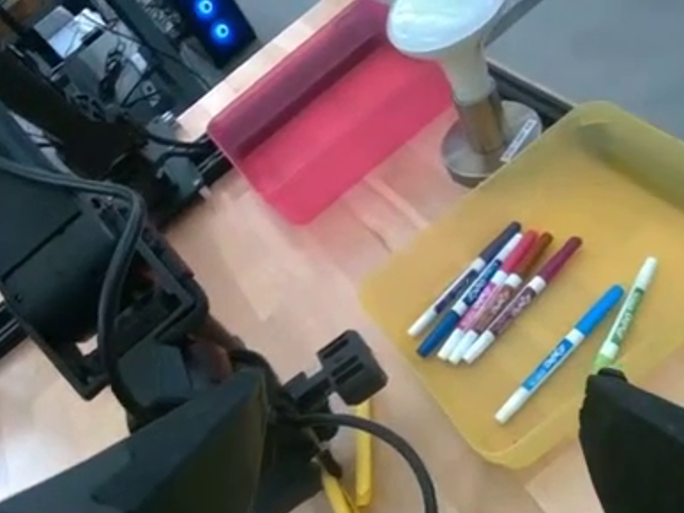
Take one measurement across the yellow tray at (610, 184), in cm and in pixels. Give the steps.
True span ≈ 19.6 cm
Edge pixels: (505, 168), (662, 360)
Apparent span = √((662 − 505)² + (360 − 168)²) = 248 px
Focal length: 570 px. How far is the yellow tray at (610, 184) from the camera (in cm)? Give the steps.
Depth = focal length × true span ÷ apparent span = 570 × 19.6 ÷ 248 = 45.0 cm
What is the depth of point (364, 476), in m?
0.438
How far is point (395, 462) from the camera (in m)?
0.446
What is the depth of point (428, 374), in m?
0.471
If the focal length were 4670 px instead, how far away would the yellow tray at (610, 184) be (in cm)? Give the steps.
Depth = focal length × true span ÷ apparent span = 4670 × 19.6 ÷ 248 = 369.1 cm
